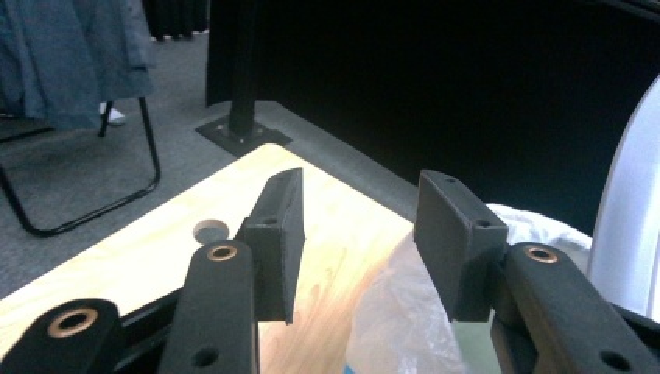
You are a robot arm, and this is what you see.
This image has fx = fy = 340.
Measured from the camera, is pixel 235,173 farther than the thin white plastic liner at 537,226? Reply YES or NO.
YES
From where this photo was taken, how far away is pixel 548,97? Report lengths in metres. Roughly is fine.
1.20m
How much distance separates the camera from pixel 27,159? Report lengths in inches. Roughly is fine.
51in
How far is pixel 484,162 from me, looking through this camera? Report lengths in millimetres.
1428mm
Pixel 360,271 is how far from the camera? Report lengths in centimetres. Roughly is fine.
50cm
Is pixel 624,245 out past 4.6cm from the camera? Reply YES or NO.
YES
